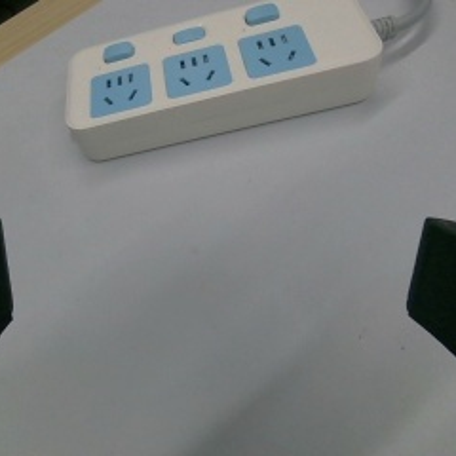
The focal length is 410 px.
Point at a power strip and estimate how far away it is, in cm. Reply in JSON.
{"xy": [223, 73], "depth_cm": 21.4}
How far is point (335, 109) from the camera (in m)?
0.224
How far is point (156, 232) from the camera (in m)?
0.208
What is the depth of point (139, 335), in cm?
18.2
